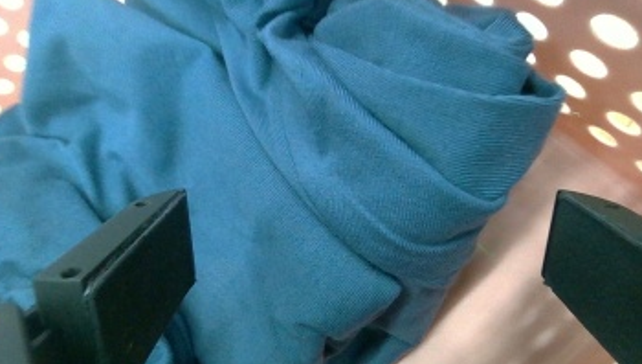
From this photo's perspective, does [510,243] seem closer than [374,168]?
No

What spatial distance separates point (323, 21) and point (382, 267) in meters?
0.07

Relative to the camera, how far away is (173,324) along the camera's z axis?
0.13 m

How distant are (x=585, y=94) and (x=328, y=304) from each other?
0.272 feet

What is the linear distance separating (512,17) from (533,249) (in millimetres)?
82

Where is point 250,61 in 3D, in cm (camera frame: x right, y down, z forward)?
(-2.4, -4.1, 13.4)

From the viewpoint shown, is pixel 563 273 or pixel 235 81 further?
pixel 235 81

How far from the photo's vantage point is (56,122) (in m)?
0.17

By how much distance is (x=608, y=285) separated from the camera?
73mm

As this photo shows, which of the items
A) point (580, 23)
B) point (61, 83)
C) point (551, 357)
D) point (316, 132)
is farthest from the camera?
point (61, 83)

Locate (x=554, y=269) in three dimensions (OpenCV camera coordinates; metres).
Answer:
(0.053, 0.020, 0.088)

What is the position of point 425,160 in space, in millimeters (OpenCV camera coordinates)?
(22, -4, 83)

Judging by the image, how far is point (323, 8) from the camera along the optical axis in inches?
4.56

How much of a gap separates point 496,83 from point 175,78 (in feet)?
0.38

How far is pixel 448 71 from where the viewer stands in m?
0.08

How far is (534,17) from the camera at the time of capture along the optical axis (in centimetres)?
8.6

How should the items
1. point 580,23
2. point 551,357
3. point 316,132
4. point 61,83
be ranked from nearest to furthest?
point 580,23 → point 316,132 → point 551,357 → point 61,83

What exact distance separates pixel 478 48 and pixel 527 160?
26 millimetres

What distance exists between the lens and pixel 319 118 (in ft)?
0.32

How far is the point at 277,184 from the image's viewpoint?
114mm

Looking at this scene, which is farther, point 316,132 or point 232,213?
point 232,213

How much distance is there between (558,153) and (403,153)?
7.8 centimetres

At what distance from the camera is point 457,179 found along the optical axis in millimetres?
82
